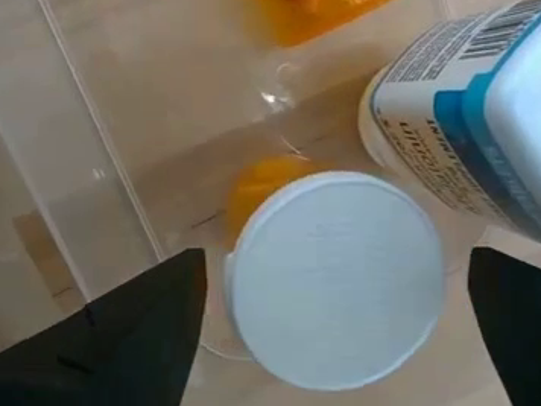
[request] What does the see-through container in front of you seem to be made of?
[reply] Clear plastic
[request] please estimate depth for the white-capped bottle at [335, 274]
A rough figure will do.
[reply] 105 mm
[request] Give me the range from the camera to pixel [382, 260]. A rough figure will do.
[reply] 105 mm
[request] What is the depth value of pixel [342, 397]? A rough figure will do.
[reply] 202 mm
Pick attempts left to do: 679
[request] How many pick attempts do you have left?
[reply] 679 pick attempts
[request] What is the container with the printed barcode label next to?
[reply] It is next to the orange bottle with the round white cap.
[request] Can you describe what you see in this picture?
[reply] Between two dark gripper fingers is an orange bottle with a round white cap, with a labelled white and blue container beside it and another orange item near the top, in and around a clear plastic bin.
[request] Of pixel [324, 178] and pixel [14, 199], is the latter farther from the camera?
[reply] yes
